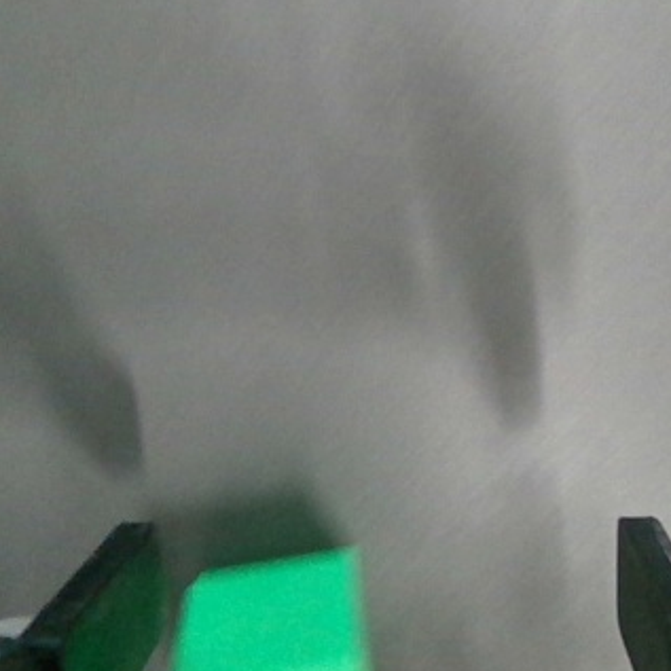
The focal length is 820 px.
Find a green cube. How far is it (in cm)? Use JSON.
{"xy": [276, 661], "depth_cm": 14.6}
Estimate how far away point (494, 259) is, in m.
0.173
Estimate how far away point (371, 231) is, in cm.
16.9
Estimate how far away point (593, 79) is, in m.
0.167
